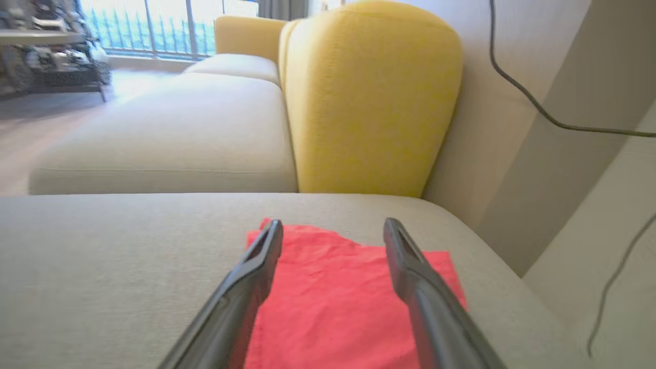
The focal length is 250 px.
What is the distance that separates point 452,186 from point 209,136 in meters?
0.58

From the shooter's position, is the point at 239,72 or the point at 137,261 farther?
the point at 239,72

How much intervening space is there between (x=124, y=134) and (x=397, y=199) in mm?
631

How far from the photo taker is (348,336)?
17.2cm

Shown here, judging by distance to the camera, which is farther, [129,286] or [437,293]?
[129,286]

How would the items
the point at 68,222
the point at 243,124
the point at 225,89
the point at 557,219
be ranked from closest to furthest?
the point at 68,222
the point at 557,219
the point at 243,124
the point at 225,89

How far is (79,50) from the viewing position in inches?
79.39

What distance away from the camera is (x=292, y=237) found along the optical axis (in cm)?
23.6

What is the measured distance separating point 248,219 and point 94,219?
189 mm

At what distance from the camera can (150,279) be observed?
0.24 meters

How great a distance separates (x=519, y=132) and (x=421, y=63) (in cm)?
20.1

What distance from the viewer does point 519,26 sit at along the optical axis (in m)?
0.39

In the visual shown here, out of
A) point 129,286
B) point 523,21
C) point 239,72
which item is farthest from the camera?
point 239,72

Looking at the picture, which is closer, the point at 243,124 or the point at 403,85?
the point at 403,85

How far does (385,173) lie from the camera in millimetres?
564

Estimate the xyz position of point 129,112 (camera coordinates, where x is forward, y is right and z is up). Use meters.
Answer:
(0.695, -0.552, 0.201)

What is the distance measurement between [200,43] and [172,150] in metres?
3.33

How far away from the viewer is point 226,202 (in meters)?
0.38

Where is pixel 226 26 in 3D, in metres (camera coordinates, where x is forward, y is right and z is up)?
(2.071, -0.834, 1.304)

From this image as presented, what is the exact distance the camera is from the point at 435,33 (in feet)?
1.46

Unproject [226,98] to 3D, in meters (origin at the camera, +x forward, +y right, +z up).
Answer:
(0.909, -0.364, 0.308)

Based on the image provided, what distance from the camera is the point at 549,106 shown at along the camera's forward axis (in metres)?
0.36

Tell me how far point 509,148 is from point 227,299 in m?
0.49
